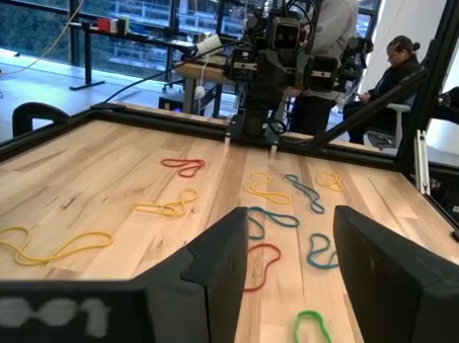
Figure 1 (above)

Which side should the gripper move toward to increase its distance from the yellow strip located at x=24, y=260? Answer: right
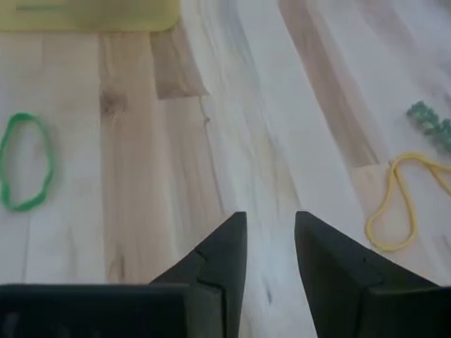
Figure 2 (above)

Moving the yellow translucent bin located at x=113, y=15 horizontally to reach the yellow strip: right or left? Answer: right
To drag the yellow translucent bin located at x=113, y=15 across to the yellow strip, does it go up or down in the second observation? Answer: down
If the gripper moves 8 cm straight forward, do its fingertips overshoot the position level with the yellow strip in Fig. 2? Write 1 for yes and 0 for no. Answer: 0
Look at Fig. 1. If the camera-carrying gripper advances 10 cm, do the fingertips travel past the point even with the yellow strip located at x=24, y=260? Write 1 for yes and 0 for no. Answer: 0
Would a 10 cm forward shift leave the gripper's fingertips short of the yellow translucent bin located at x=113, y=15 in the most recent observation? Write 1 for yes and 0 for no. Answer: 1
